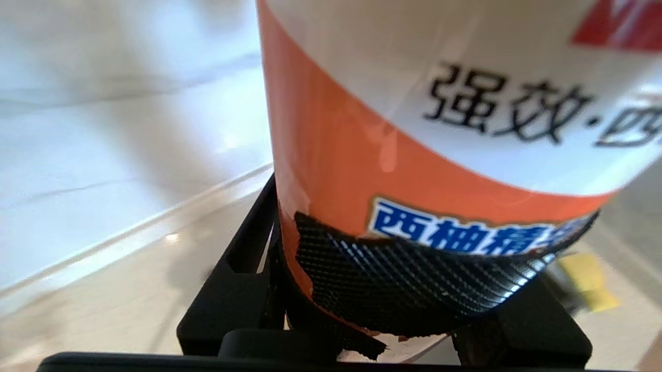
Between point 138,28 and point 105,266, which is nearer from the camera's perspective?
point 138,28

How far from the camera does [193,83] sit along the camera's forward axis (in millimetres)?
419

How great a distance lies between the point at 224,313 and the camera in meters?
0.08

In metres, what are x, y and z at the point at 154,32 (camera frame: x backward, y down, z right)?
(-0.346, -0.165, -0.185)

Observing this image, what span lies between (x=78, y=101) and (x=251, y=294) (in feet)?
1.27

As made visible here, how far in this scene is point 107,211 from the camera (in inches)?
19.01

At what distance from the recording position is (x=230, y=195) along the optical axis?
2.048 feet

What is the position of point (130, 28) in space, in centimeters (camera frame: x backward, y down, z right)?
(-33.0, -16.2, -20.1)

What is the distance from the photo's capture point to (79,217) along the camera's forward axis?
0.46 metres

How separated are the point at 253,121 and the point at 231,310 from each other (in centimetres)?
48.3

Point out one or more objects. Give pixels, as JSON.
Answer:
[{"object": "detergent bottle", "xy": [440, 129]}]

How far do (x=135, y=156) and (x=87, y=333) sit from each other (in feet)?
0.93

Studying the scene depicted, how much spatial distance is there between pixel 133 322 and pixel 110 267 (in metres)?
0.11

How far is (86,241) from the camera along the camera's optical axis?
1.639 feet

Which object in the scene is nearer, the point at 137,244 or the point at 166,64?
the point at 166,64

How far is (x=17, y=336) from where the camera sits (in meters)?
0.48

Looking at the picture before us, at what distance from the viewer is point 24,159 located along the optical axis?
36.0cm

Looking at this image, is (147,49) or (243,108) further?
(243,108)
